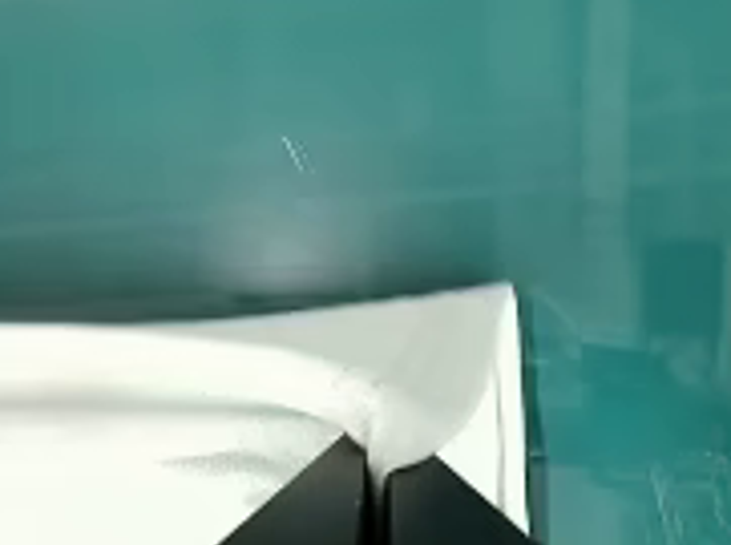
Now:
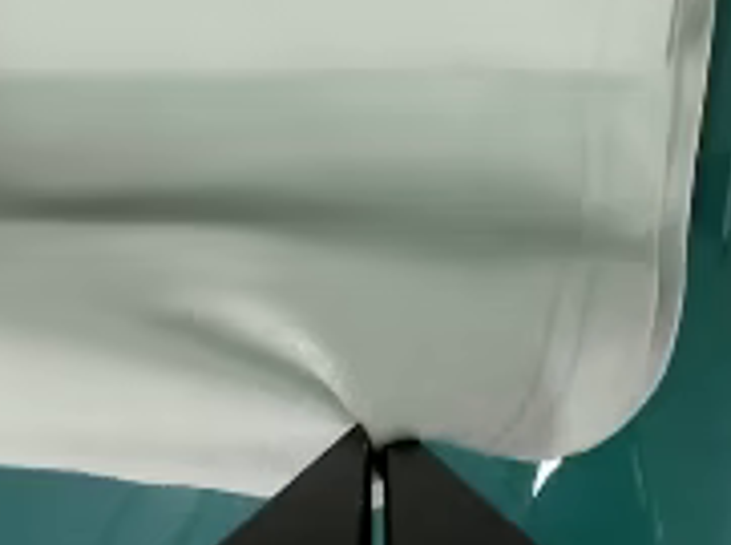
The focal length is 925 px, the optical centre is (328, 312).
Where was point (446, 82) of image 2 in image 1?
out of view
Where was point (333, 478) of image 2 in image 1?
on the gripper
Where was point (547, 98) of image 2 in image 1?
out of view
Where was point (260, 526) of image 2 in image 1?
on the gripper
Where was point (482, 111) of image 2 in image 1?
out of view
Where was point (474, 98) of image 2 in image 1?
out of view
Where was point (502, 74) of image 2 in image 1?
out of view
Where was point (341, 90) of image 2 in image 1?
out of view
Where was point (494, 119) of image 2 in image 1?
out of view
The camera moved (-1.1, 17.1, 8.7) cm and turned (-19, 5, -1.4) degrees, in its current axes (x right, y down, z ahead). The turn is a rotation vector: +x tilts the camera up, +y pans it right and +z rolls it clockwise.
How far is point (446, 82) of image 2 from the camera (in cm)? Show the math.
Match in image 1: out of view, so can't triangulate
Depth by eye: about 23.1 cm
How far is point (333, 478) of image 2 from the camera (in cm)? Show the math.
Match in image 1: it moves with the camera, so can't triangulate
Depth by eye: about 14.1 cm
